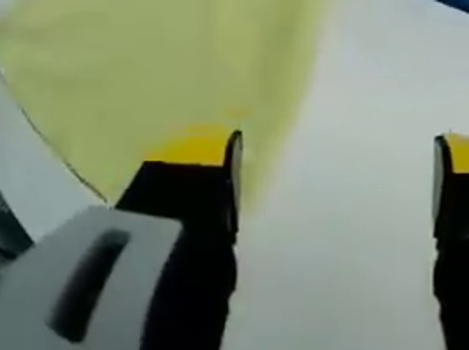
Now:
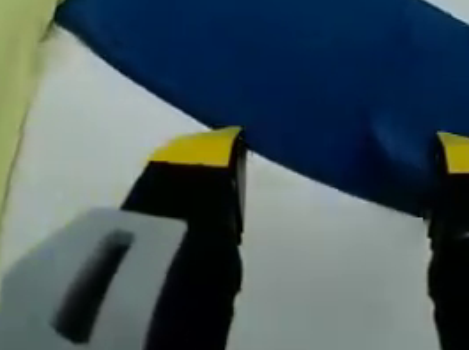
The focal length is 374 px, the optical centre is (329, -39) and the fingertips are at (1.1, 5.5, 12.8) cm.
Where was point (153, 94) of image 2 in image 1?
[461, 10]
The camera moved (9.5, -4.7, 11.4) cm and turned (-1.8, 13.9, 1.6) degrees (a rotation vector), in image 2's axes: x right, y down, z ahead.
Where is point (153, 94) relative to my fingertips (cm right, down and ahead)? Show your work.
Match in image 1: (461, 10)
Lens distortion: too large to triangulate
Depth by eye ≈ 15.3 cm
Right of the camera ≈ -8.3 cm
Down from the camera ≈ 6.2 cm
From the fingertips = (right, down, depth) − fingertips = (-8.3, 6.2, 15.3) − (1.1, 5.5, 12.8) = (-9.4, 0.7, 2.5) cm
Is that point where the fingertips would close? no
